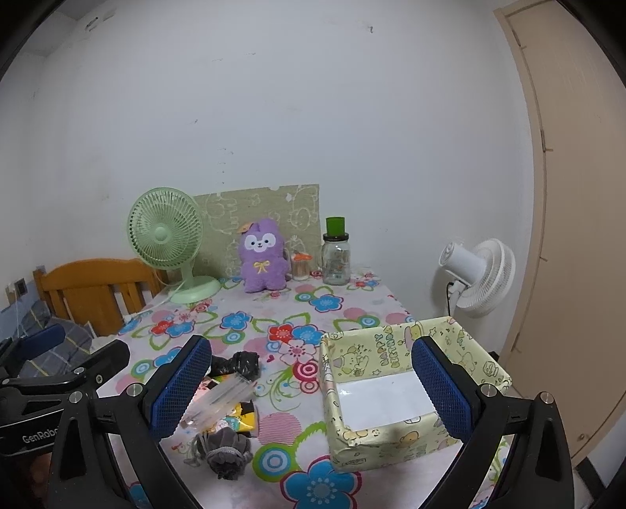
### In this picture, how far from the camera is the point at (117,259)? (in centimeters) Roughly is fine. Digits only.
70

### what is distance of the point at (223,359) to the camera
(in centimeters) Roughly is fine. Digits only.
35

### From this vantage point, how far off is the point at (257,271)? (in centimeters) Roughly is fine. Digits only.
65

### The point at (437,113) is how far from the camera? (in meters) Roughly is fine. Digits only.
0.70

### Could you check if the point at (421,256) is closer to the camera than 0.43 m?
no

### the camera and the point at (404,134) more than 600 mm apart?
yes

